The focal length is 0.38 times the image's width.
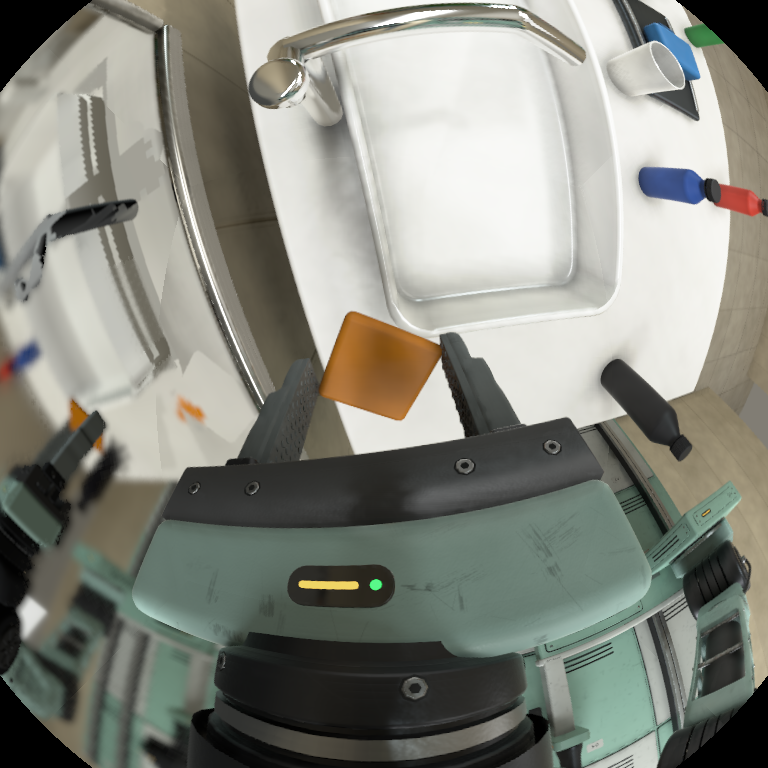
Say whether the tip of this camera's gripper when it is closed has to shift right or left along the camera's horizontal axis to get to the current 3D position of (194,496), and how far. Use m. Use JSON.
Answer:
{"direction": "left", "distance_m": 0.047}

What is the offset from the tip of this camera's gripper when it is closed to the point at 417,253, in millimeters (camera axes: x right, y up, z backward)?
(38, 123, -125)

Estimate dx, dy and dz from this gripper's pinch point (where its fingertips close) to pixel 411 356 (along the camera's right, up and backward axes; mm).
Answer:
(17, 2, 11)

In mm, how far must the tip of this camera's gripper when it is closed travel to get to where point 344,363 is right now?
18

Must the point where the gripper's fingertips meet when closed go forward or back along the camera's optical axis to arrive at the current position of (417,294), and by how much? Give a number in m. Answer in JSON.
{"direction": "forward", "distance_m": 0.150}

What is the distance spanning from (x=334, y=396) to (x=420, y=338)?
5.5cm

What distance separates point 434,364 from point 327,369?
0.178 feet

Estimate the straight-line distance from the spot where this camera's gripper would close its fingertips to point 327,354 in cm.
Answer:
21.2

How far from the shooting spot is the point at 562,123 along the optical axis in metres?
0.18

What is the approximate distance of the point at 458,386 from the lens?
0.354 ft

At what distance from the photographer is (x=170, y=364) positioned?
172 mm

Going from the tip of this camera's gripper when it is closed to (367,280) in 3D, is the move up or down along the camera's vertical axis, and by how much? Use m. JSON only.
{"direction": "up", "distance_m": 0.101}

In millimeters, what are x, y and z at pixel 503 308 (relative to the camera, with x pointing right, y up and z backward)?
(113, 72, -254)

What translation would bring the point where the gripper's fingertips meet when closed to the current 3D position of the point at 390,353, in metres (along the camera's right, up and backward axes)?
(0.007, 0.003, 0.012)

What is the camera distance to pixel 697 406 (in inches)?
49.93

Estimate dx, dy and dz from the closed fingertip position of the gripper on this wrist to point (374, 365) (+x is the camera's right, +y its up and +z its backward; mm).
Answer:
(-1, -2, 8)

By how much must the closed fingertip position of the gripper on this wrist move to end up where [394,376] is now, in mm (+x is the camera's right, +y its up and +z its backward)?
(9, -8, 5)

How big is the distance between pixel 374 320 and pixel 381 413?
54 mm

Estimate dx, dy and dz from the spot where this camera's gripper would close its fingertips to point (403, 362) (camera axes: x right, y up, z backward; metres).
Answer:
(0.014, -0.001, 0.009)

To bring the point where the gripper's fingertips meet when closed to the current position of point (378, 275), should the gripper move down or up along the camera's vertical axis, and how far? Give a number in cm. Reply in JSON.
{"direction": "up", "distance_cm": 10.6}
